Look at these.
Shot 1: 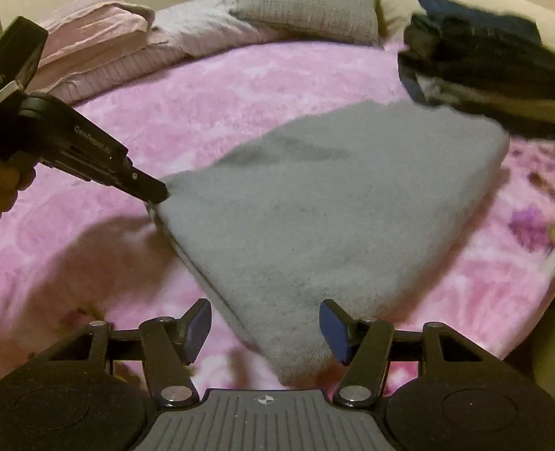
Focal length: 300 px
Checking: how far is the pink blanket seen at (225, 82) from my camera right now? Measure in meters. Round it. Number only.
0.49

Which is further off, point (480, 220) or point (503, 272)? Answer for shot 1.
point (480, 220)

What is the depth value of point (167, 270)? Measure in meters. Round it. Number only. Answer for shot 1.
0.22

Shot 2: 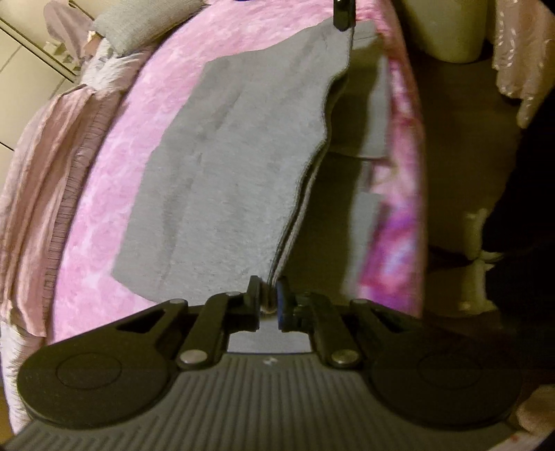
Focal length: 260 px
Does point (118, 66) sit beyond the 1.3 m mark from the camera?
No.

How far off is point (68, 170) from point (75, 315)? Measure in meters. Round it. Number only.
0.44

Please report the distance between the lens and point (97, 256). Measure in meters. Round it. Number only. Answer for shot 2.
0.42

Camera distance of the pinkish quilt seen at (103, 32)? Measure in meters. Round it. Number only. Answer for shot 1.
0.48

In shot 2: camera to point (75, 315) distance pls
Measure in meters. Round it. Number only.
0.41

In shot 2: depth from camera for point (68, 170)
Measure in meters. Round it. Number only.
0.58

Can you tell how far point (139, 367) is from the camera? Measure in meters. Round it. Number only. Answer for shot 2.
0.05

